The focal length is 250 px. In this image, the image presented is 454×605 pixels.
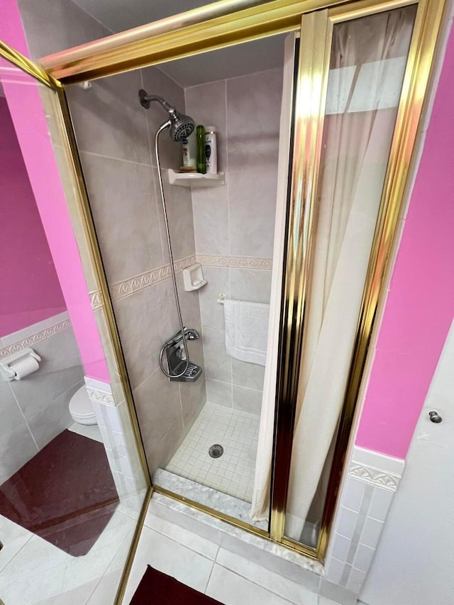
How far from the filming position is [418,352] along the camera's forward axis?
62 cm

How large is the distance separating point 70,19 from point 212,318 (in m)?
1.47

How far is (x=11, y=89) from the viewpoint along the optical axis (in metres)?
0.75

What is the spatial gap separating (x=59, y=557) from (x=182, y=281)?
1473mm

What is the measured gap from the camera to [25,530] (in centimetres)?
126

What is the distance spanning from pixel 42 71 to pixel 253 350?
1.54 m

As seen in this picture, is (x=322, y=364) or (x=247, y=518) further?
(x=247, y=518)

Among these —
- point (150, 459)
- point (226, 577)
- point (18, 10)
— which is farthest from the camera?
point (150, 459)

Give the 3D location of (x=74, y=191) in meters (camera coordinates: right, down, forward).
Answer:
(-0.51, -0.37, 0.83)

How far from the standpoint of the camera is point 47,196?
0.84m

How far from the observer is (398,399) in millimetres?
675

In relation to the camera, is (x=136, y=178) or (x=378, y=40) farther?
(x=136, y=178)

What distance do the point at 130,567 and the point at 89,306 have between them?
1252 mm

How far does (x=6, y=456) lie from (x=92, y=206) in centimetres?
153

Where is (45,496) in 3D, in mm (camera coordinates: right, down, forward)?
(-1028, 1102, 1415)

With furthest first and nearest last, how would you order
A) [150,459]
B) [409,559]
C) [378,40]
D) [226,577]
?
1. [150,459]
2. [226,577]
3. [409,559]
4. [378,40]

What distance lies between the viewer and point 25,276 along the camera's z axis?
128 cm

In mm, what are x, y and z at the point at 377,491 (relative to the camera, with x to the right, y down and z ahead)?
(471, 594, 783)

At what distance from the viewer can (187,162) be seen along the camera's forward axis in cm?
131

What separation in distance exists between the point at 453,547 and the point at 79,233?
155 cm

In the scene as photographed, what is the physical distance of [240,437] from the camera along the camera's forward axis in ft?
5.74

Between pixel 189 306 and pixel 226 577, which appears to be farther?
pixel 189 306

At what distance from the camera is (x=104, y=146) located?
0.95 meters
